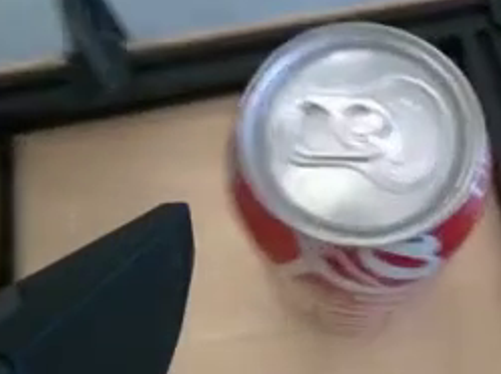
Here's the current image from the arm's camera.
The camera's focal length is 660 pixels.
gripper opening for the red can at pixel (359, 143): 0.06 m
